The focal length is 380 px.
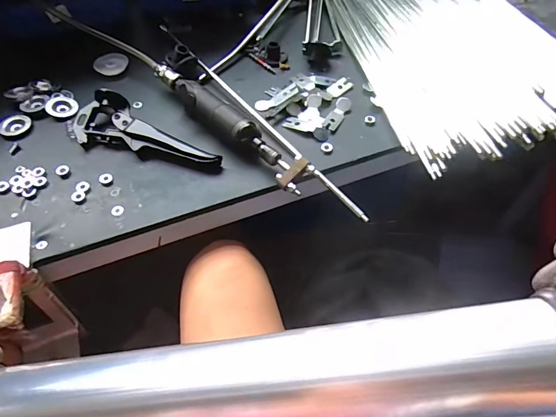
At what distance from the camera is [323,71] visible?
57.1cm

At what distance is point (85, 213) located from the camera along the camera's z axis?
1.369ft

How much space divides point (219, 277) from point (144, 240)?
0.322 ft

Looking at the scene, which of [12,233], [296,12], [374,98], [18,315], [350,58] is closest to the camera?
[18,315]

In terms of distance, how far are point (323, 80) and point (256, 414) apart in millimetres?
469

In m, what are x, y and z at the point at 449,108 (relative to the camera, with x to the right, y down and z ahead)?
(0.228, -0.133, 0.510)

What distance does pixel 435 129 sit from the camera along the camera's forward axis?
0.494 m

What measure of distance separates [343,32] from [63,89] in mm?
425

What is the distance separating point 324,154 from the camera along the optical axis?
18.78 inches

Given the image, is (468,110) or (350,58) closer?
(468,110)

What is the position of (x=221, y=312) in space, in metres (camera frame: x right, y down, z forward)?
(-0.060, 0.112, 0.411)

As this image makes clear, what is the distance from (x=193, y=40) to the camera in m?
0.632

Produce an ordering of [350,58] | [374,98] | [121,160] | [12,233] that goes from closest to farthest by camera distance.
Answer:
[12,233] → [121,160] → [374,98] → [350,58]

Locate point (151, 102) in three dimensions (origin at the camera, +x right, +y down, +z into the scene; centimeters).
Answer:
(-17.3, -14.5, 52.6)

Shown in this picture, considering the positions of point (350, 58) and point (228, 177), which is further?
point (350, 58)

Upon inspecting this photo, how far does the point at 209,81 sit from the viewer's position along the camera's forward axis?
1.806 feet

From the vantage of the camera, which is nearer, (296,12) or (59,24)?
(59,24)

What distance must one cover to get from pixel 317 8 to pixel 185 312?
52.7 centimetres

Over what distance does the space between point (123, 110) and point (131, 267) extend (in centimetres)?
45.5

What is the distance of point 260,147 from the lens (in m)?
0.450

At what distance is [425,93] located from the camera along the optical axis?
1.740 ft

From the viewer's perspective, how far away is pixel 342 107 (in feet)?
1.717

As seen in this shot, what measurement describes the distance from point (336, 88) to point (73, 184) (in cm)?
36.1
